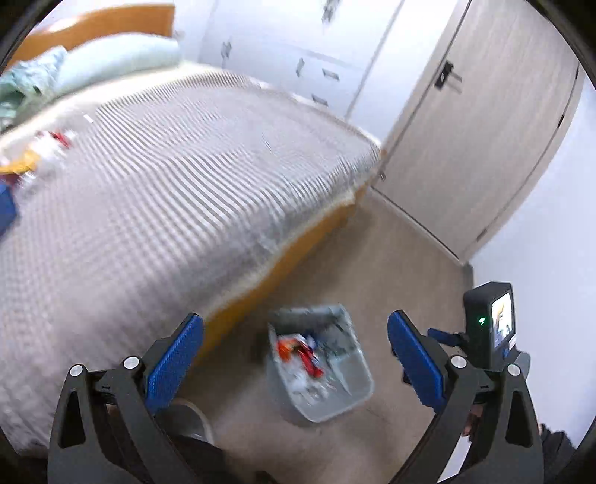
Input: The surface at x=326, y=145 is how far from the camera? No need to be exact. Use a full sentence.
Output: The camera is separated from the surface at x=326, y=145 by 54 cm.
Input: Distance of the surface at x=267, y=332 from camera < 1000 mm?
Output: Yes.
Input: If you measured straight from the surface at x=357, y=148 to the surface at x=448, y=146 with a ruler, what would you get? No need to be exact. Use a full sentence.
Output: The straight-line distance between the surface at x=357, y=148 and the surface at x=448, y=146 is 85 cm.
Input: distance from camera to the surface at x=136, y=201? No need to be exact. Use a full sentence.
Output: The surface at x=136, y=201 lies at roughly 23 cm from the camera.
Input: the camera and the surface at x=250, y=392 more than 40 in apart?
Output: No.
